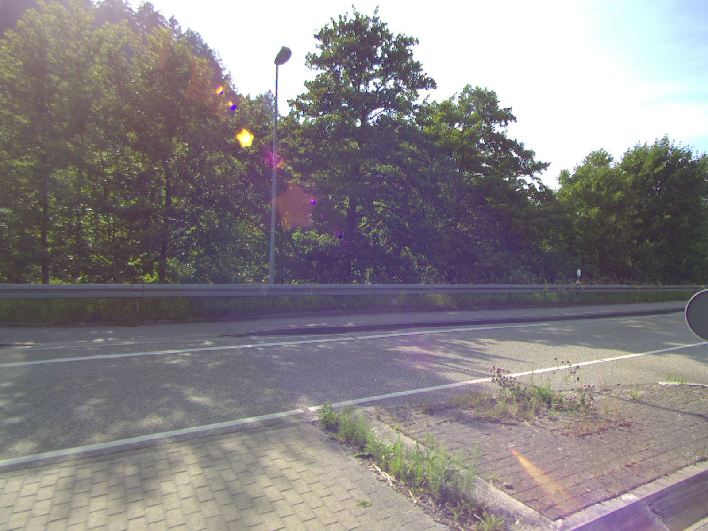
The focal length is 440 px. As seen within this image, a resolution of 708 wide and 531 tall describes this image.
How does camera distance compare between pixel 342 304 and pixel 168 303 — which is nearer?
pixel 168 303

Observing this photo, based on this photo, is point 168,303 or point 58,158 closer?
point 168,303

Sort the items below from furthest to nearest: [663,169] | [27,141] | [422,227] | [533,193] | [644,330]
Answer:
1. [663,169]
2. [533,193]
3. [422,227]
4. [27,141]
5. [644,330]

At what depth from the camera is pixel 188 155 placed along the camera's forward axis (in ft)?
39.3

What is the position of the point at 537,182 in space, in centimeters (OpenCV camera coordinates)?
(1153, -498, 2697)

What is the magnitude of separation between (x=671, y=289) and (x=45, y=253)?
26.5 m

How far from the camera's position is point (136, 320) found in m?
10.4

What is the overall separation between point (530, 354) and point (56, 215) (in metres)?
13.0

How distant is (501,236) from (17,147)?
18925 mm

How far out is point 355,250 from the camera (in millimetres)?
16031

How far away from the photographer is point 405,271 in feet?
53.4

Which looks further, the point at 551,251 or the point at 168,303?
the point at 551,251

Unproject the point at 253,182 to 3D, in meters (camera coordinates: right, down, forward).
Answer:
(-3.26, -2.59, 14.37)

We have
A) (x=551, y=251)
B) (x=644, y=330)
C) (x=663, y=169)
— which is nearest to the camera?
(x=644, y=330)

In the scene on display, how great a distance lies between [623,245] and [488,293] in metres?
18.9

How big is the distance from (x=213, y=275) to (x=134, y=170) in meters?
3.96

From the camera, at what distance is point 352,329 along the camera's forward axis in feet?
33.3

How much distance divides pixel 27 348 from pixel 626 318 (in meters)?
15.3

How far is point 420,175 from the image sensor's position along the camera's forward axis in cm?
1788

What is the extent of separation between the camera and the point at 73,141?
12.1 meters

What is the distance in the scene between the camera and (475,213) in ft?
75.0

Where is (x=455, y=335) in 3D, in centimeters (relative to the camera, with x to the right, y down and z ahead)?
(224, 147, 952)

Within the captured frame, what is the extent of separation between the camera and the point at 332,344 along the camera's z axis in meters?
8.24
